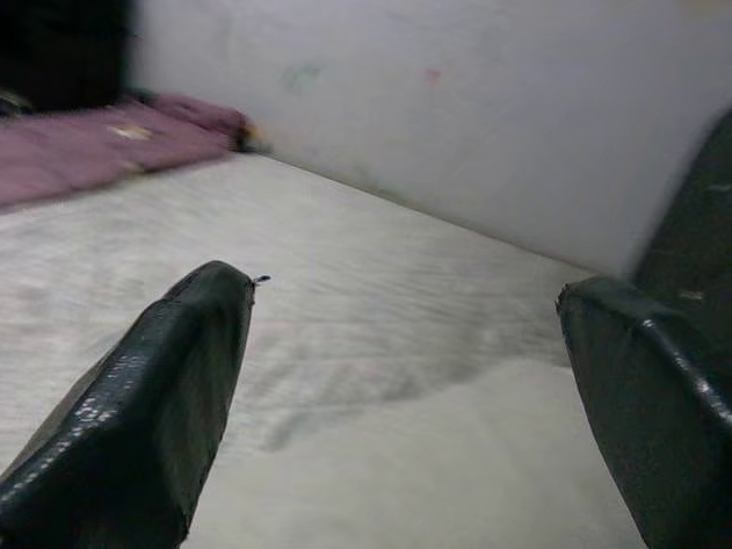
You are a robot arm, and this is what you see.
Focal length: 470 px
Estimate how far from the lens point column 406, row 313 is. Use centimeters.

90.1 cm

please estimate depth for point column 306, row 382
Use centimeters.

67.5 cm

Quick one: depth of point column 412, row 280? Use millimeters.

1029 mm

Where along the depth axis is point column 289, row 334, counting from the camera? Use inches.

30.0 in

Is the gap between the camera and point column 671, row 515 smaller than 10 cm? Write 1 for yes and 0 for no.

1

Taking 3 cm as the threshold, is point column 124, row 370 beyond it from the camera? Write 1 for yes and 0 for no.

1

